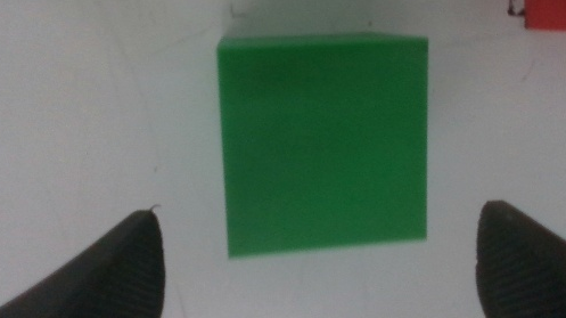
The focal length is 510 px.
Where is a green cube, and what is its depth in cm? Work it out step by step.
Pixel: (325, 141)
Opposite edges: (222, 148), (426, 139)
Apparent span = √((426 - 222)² + (148 - 139)²) = 204 px
True span ≈ 5.5 cm
Distance from the camera = focal length × true span / apparent span = 510 × 5.5 / 204 = 13.8 cm
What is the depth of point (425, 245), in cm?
19.0
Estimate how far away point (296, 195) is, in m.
0.133
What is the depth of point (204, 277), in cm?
17.9
